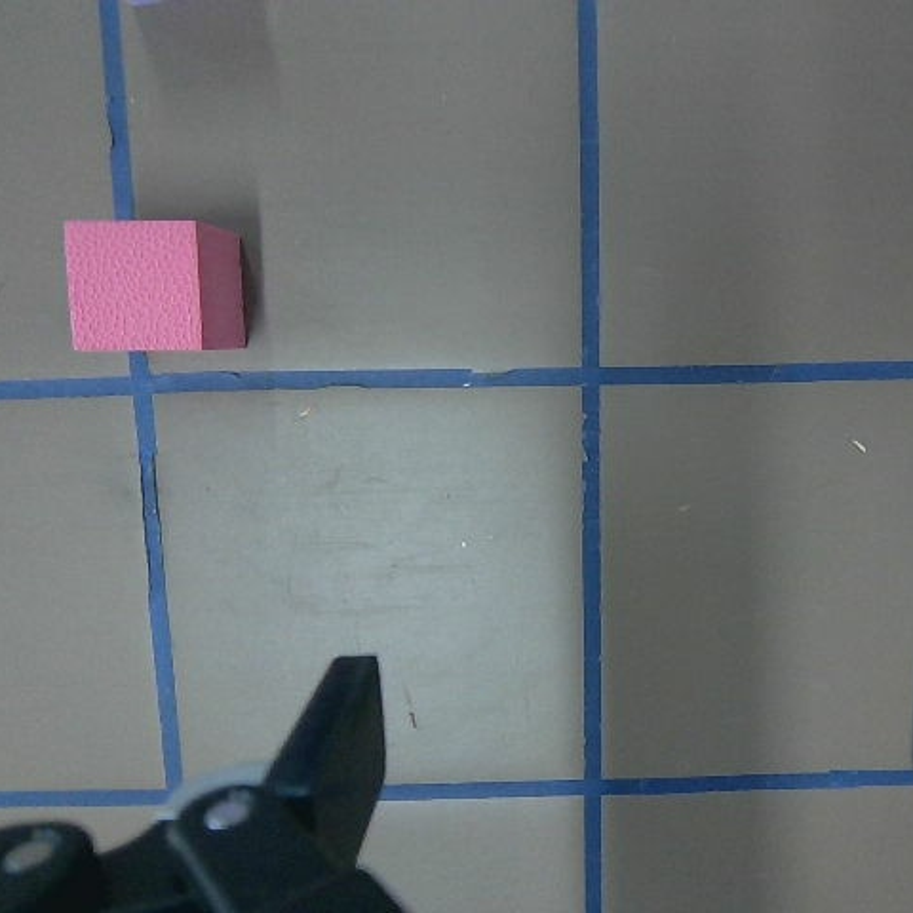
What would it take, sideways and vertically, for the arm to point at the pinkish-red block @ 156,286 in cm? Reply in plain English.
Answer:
21.4 centimetres left and 6.2 centimetres up in the gripper's own frame.
